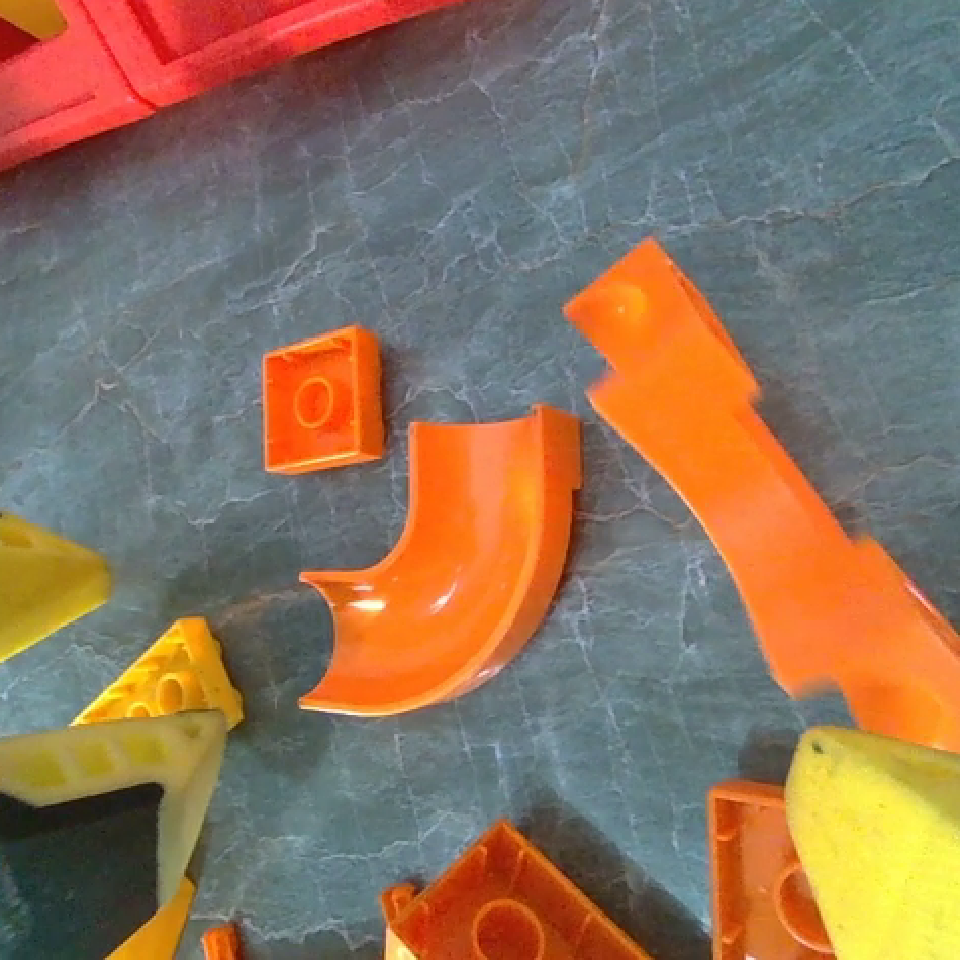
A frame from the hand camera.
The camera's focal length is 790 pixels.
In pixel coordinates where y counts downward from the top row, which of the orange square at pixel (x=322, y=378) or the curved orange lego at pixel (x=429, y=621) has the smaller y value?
the orange square
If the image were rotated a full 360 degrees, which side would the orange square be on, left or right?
left
